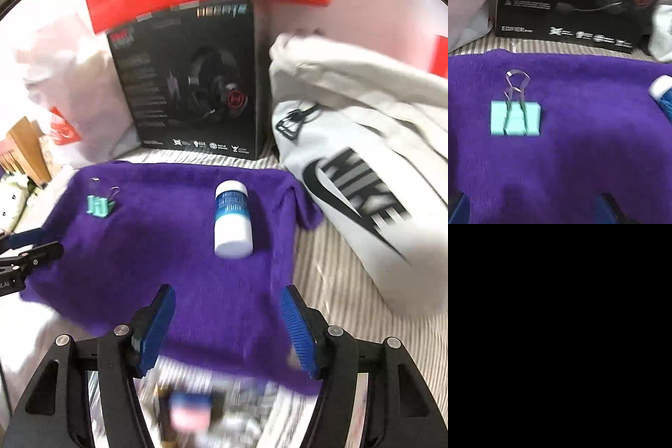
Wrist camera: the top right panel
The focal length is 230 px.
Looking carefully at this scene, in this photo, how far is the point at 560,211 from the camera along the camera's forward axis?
16.5 cm

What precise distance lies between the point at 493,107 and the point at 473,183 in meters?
0.065

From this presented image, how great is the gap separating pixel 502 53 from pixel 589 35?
0.480ft

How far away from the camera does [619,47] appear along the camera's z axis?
0.337 m

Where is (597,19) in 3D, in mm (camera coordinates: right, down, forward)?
(53, -126, 295)

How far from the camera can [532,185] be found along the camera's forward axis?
173 mm

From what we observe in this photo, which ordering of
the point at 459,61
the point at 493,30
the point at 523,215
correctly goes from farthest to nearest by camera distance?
1. the point at 493,30
2. the point at 459,61
3. the point at 523,215

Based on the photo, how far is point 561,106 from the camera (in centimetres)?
23.3

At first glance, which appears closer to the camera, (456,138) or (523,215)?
(523,215)

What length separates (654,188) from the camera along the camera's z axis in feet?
0.650

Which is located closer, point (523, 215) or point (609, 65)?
point (523, 215)

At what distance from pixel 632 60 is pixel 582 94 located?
78mm

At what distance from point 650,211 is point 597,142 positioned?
0.081m

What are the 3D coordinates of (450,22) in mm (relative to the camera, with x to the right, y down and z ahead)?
(-112, -99, 215)

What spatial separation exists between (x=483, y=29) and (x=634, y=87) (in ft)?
0.667

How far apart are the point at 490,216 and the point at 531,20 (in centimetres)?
23.8

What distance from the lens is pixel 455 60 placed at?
0.201m

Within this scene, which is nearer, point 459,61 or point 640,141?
point 459,61

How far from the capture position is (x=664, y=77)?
26.3 cm

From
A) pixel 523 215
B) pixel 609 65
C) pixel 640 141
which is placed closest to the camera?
pixel 523 215

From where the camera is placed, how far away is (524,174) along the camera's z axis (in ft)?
0.583

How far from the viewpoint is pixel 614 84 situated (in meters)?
0.268

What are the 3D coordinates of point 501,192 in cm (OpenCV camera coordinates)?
(-4.4, 6.1, 16.4)
